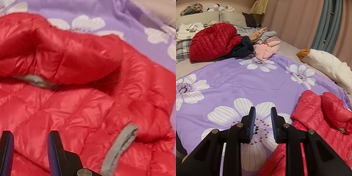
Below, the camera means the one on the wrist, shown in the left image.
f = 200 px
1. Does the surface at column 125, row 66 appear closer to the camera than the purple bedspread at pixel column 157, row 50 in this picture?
yes
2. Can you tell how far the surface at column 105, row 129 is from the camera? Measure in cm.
22.2
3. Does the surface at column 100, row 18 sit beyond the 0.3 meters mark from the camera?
yes
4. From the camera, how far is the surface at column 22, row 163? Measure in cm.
20.4
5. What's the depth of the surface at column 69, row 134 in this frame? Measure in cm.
21.4
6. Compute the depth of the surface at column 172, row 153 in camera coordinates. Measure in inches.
9.3
